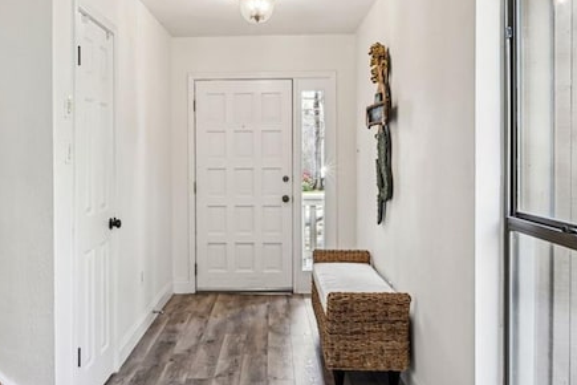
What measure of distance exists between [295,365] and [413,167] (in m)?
1.39

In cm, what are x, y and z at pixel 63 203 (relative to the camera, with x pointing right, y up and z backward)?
(-101, -5, -250)

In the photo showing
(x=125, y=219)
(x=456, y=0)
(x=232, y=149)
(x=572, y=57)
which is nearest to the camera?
(x=572, y=57)

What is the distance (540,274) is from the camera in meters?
1.96

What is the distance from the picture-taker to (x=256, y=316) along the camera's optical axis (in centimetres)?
460

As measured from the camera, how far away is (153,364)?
137 inches

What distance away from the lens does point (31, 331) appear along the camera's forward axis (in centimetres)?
244

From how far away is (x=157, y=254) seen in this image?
459 cm

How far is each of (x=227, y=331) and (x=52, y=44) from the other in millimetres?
2515

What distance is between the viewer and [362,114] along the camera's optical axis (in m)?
4.87

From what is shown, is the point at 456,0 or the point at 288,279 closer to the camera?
the point at 456,0

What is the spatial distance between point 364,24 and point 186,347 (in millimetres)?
2837

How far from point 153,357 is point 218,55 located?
280 cm

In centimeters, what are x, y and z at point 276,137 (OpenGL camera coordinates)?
(-11, 51, -528)

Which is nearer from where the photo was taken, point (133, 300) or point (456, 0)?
point (456, 0)

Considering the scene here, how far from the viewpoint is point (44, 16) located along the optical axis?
7.73ft

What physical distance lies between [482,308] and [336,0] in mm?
2602

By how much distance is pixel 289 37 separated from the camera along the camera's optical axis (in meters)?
5.20

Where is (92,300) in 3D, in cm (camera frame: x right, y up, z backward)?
(-103, -57, -296)

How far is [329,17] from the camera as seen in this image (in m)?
4.57

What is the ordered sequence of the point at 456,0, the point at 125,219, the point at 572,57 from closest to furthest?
the point at 572,57 < the point at 456,0 < the point at 125,219

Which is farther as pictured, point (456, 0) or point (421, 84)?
point (421, 84)

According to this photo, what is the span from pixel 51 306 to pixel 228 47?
11.0 feet
